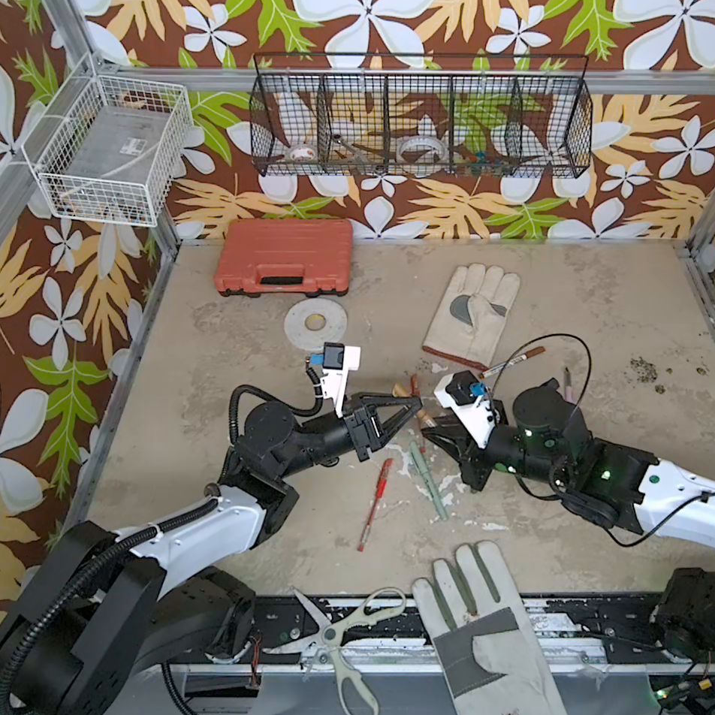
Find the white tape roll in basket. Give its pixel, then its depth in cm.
(421, 152), 110.3 cm
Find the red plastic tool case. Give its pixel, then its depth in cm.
(297, 257), 116.3 cm
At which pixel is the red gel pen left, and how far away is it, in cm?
(387, 466), 90.6 cm
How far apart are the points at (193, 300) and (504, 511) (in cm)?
73.1
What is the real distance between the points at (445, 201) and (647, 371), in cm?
52.4
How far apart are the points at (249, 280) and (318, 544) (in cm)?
51.2
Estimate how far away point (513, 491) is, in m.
0.88
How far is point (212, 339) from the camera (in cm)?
107.4
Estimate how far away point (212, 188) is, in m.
1.15
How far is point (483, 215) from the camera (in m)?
1.22
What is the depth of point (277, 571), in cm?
80.9
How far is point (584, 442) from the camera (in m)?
0.60
